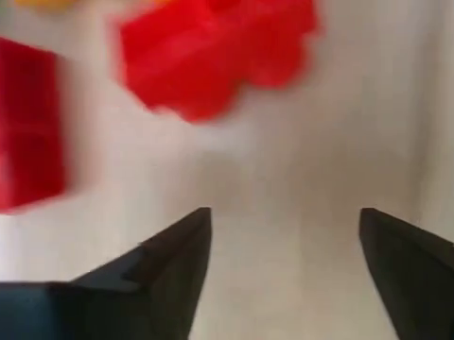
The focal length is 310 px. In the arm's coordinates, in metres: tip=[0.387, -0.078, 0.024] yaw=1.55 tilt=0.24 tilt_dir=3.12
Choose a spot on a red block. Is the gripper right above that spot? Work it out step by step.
Red block: at (8, 171)
Spot straight below the gripper: (281, 208)
Gap right in the picture ≈ -0.101 m
Gap up in the picture ≈ 0.019 m
Picture right, in the arm's axes = (cos(yaw), sin(yaw)) = (cos(1.55), sin(1.55)) = (0.021, 1.000)
Picture up, in the arm's axes = (-sin(yaw), cos(yaw)) = (-1.000, 0.021)
Move = gap right · picture right + gap up · picture up = -0.101 · (0.021, 1.000) + 0.019 · (-1.000, 0.021) = (-0.021, -0.101) m
Target = tip + move = (0.387, -0.078) + (-0.021, -0.101) = (0.366, -0.179) m
Distance to move = √((-0.021)² + (-0.101)²) = 0.103 m
Lined up (within 0.02 m)? 0.103 ≥ 0.02, so no
